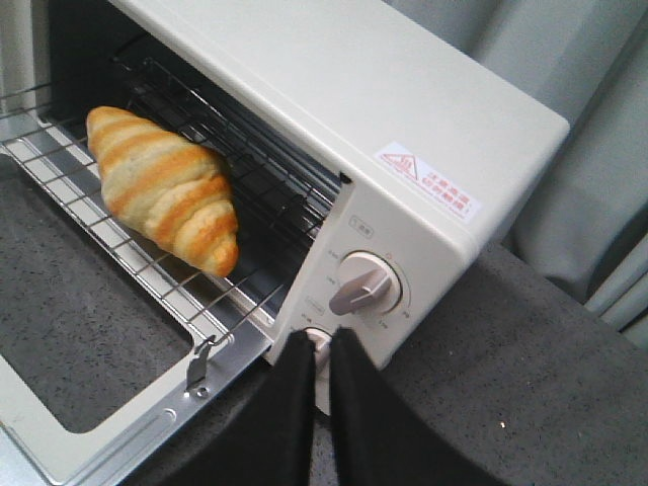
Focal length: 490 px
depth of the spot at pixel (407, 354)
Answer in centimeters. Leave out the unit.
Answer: 42.6
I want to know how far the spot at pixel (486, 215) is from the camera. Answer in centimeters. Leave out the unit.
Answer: 23.7
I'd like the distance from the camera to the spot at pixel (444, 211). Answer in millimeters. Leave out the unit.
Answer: 228
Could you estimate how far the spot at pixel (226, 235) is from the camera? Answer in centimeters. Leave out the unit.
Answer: 31.0
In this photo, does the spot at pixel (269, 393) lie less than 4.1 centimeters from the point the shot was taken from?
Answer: No
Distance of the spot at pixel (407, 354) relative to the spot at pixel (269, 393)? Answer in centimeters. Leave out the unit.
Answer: 35.9
